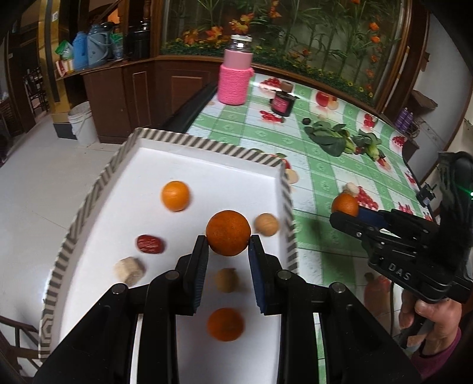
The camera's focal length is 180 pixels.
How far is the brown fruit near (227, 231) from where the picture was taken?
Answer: 11.2 cm
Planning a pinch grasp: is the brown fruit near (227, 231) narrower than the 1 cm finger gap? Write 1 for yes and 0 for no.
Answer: 0
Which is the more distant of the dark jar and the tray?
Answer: The dark jar
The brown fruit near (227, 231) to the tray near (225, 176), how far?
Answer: 15.2 cm
